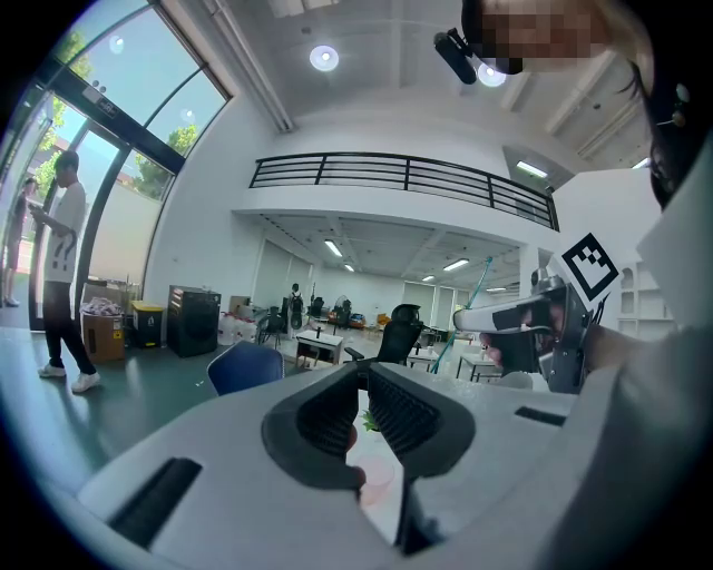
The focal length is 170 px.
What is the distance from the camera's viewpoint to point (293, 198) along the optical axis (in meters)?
2.355

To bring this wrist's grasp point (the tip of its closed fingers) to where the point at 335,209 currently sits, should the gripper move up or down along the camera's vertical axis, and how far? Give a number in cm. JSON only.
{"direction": "up", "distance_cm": 108.7}

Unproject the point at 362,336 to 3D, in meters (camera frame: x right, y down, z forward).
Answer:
(0.124, 1.671, 5.054)

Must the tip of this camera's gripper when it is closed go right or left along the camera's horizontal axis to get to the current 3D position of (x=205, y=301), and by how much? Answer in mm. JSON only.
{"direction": "left", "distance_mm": 1943}

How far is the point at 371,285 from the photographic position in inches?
220.61

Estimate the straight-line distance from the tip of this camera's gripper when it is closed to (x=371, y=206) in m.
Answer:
2.351

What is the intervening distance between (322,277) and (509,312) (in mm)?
5896

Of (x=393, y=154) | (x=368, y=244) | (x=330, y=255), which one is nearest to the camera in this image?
(x=393, y=154)

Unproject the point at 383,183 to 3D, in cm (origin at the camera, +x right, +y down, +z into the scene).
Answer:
(39.6, -157.7, 240.5)

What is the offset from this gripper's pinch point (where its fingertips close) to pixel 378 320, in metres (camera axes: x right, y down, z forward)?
(0.643, 1.183, 5.363)

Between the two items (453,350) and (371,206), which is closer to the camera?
(371,206)

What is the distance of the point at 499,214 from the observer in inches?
76.15

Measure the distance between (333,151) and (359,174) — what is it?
2.566ft

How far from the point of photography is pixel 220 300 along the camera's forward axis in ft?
6.252

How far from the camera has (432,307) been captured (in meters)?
5.317

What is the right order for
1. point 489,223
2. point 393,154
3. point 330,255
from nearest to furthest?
point 489,223 → point 393,154 → point 330,255

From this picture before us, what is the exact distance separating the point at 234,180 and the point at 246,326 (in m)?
2.606

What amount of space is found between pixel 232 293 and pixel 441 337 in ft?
19.632

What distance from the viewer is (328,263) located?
5.840 meters

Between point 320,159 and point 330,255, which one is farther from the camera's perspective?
point 330,255

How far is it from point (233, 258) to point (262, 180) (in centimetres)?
159.8

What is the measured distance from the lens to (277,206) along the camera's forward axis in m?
2.380

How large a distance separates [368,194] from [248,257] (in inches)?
107.27

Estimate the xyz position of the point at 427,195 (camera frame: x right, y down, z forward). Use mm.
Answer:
(951, -1218, 2082)

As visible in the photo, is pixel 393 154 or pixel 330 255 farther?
pixel 330 255

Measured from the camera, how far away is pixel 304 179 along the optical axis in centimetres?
257.7

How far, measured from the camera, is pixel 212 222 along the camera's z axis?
2161mm
